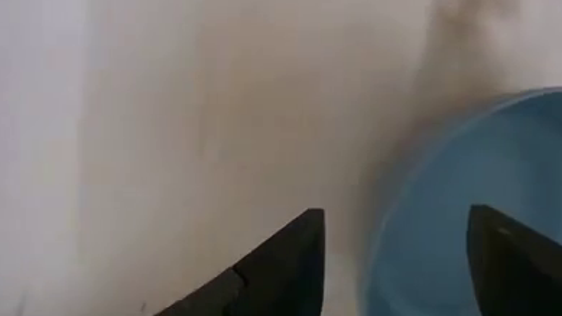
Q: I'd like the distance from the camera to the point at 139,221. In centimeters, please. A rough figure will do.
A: 21 cm.
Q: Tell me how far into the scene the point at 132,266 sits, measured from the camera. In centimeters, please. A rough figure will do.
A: 22 cm.
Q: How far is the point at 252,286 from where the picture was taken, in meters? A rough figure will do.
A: 0.07 m.
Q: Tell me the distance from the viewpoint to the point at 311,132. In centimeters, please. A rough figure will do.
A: 22 cm.
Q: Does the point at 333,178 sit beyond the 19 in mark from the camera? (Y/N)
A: N.
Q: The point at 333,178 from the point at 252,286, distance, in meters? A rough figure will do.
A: 0.16 m.
